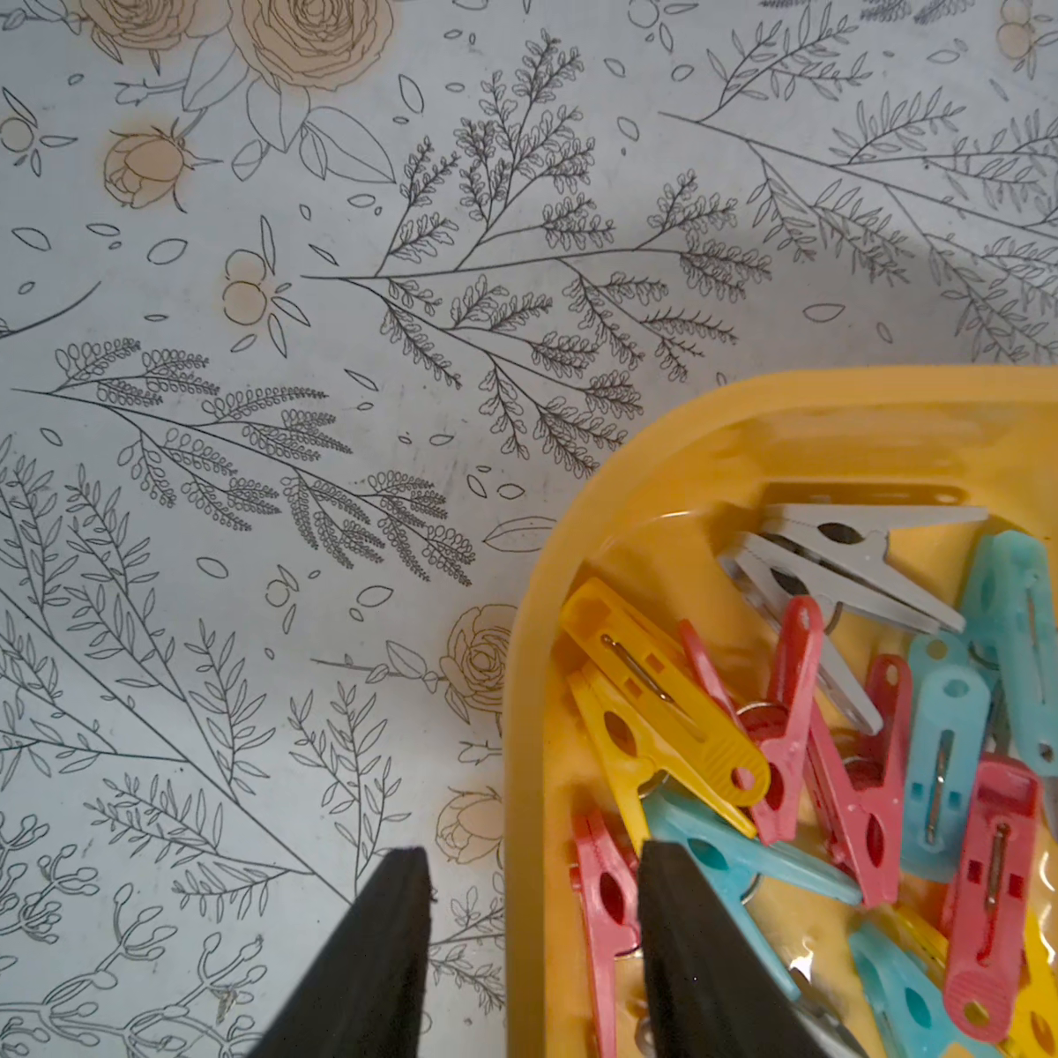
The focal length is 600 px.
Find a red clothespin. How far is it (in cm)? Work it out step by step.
Position in the image: (860, 795)
Endpoints: (806, 777), (904, 782)
Apparent size = √((904 − 806)² + (782 − 777)²) = 98 px
Actual size ≈ 2.3 cm
Distance = focal length × actual size ÷ apparent size = 600 × 2.3 ÷ 98 = 14.1 cm
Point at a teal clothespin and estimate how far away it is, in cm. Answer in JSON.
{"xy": [730, 857], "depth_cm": 14.3}
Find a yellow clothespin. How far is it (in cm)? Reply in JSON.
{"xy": [1036, 1011], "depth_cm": 14.8}
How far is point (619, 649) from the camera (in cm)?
14.5
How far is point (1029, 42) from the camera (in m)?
0.168
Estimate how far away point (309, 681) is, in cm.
14.9
